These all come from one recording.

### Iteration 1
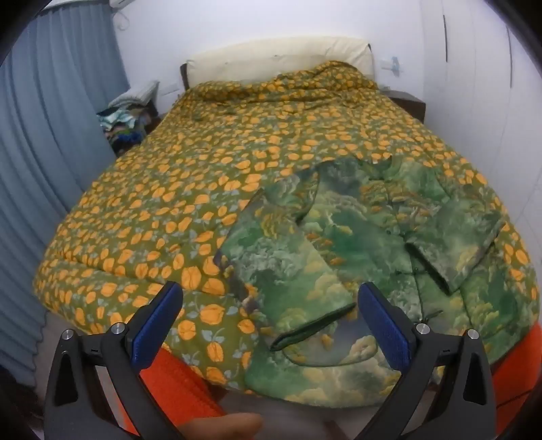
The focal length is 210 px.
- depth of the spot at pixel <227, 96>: 128.3 cm

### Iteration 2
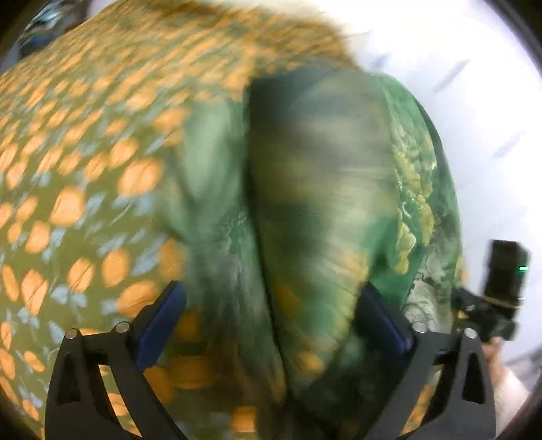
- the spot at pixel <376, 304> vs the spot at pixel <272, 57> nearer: the spot at pixel <376, 304>
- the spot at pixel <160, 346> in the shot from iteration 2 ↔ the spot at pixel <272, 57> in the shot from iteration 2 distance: 90.8 cm
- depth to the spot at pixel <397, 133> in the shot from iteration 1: 72.9 cm
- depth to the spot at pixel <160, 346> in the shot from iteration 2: 7.5 cm
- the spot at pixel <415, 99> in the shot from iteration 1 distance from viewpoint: 126.2 cm
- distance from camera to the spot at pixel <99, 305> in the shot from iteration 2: 13.5 cm
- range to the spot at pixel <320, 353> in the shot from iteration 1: 24.4 cm
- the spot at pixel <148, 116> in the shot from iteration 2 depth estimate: 25.2 cm
